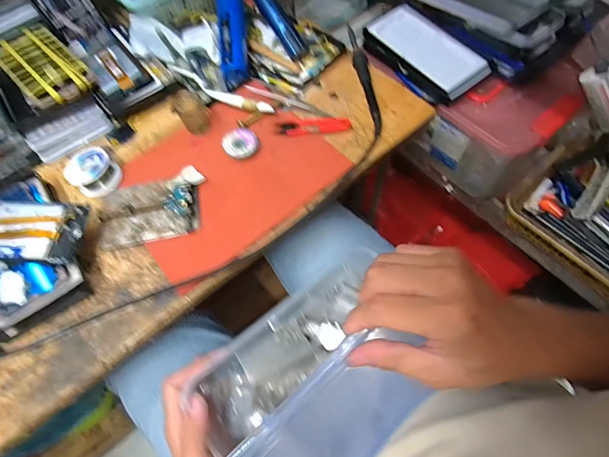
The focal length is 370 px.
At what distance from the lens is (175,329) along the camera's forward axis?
45.3cm

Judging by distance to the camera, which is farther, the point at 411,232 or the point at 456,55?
the point at 411,232

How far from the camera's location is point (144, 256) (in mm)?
420

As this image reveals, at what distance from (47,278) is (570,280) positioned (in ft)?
2.266

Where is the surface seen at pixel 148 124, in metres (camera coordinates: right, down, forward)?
(-0.214, -0.143, 0.507)

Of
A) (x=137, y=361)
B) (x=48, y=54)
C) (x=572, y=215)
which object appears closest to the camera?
(x=137, y=361)

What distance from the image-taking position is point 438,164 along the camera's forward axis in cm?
63.7

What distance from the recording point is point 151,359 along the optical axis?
0.426m

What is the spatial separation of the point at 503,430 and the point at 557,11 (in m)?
0.537

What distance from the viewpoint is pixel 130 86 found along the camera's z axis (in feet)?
1.599

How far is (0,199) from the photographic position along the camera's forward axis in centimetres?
42.1

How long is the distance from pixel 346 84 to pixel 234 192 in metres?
0.225

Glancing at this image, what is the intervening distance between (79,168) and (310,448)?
1.373 feet

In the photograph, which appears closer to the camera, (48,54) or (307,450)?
(307,450)

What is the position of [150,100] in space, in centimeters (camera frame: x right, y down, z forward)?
(-21.5, -17.9, 51.4)

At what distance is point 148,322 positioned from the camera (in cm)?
38.7

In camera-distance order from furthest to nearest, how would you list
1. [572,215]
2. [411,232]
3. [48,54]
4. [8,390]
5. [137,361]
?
[411,232] → [572,215] → [48,54] → [137,361] → [8,390]

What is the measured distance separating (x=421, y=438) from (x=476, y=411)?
0.173 ft

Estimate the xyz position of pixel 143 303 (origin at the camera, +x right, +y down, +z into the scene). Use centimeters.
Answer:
(-17.4, 8.1, 39.7)

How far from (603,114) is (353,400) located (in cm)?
50.5

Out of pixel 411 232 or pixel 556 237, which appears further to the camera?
pixel 411 232

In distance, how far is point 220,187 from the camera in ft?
1.476

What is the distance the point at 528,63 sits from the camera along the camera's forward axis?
49.6 cm
